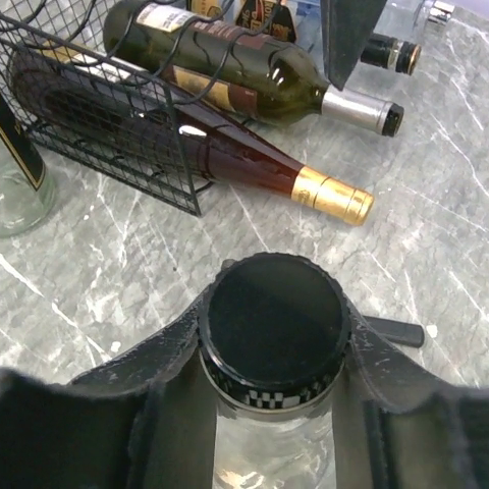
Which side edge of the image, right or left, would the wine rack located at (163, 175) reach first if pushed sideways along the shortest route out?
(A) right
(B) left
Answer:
B
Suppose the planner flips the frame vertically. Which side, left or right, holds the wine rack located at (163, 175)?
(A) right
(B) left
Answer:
B
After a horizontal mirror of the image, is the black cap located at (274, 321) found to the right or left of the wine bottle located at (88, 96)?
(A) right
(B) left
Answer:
B
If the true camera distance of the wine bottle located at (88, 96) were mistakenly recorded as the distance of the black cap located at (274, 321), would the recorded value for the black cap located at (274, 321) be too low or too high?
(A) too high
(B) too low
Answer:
A
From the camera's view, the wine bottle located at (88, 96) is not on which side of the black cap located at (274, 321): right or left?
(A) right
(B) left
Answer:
A
